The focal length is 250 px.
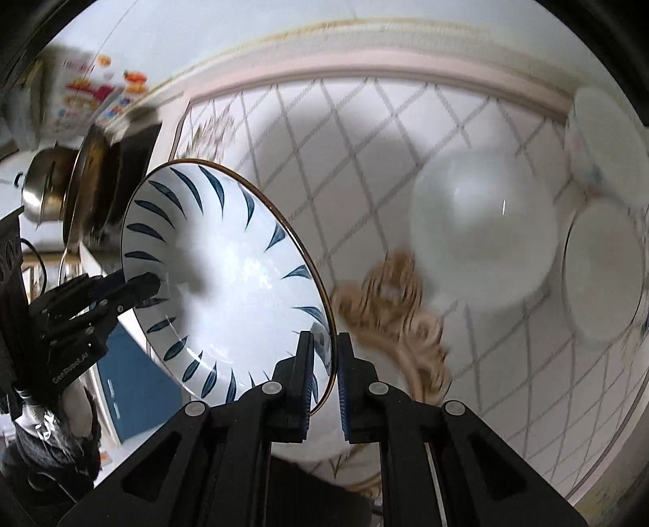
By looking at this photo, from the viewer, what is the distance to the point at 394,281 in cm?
22.3

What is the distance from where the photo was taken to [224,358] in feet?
0.560

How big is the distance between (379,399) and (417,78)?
0.293 metres

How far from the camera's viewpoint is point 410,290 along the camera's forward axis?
217 mm

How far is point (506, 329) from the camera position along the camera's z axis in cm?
18.0

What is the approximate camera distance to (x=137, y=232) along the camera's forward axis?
0.488ft

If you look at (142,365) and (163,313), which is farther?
(142,365)

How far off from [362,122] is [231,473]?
282mm

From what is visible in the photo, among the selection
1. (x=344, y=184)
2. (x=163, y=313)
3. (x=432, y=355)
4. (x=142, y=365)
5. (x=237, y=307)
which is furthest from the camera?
(x=142, y=365)

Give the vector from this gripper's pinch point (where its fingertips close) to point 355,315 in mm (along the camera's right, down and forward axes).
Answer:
(30, 2, 110)

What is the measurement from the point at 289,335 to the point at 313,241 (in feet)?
0.424

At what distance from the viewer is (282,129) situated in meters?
0.263

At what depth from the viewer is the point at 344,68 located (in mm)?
225

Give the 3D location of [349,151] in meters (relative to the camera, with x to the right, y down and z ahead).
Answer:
(0.028, -0.126, 0.233)

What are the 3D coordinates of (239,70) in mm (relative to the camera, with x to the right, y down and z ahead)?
(-134, -332, 287)

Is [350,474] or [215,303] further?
[350,474]

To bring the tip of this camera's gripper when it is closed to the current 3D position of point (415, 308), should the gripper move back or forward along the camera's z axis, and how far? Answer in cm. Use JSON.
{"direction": "forward", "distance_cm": 8.7}

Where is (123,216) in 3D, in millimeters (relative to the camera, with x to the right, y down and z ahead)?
(-473, -140, 443)

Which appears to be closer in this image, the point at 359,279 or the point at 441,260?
the point at 441,260

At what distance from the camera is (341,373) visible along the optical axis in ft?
0.295

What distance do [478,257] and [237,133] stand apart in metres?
0.330

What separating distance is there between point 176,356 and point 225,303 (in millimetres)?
80

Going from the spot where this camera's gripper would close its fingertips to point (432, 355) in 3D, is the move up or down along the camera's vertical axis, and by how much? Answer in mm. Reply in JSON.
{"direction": "down", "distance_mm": 38}

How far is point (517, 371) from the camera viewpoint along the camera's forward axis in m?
0.174

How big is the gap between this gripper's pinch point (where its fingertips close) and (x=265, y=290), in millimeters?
48

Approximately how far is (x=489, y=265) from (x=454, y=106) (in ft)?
0.533

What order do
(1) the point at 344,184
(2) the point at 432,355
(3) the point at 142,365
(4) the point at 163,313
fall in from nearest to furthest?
(4) the point at 163,313
(2) the point at 432,355
(1) the point at 344,184
(3) the point at 142,365
